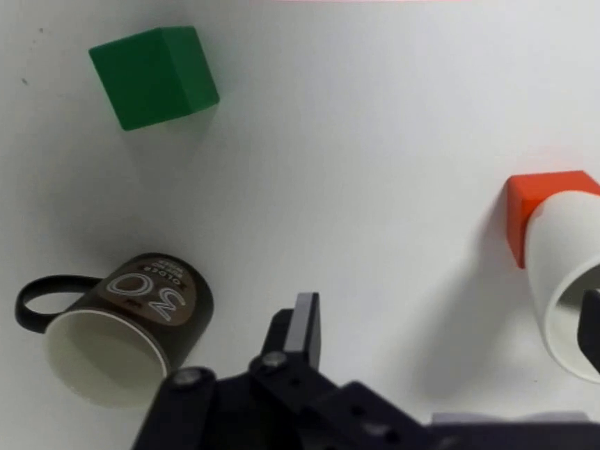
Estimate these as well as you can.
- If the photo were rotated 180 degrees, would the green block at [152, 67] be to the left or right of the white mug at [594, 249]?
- Right
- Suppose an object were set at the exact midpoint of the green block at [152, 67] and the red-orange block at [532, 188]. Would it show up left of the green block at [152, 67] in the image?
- No
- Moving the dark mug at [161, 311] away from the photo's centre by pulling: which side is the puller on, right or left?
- Left
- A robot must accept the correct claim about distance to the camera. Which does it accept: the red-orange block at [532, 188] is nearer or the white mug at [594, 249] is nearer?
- The white mug is nearer
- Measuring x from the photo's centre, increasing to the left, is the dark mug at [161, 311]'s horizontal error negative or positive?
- Positive
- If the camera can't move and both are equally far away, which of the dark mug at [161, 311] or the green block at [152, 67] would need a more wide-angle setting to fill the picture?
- The dark mug
